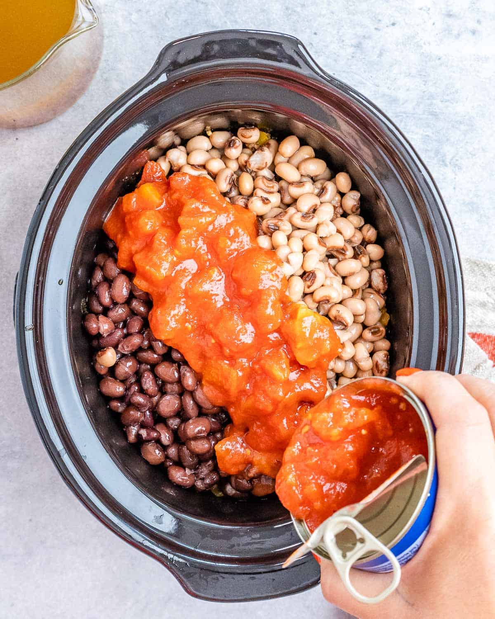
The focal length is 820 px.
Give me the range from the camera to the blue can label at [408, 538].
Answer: 367 millimeters
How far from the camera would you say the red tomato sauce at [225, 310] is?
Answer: 493 millimeters
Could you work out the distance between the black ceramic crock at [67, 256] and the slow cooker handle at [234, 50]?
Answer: 158 millimeters
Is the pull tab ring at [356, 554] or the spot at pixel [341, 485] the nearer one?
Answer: the pull tab ring at [356, 554]
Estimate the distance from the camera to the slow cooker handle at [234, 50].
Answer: 494 millimeters
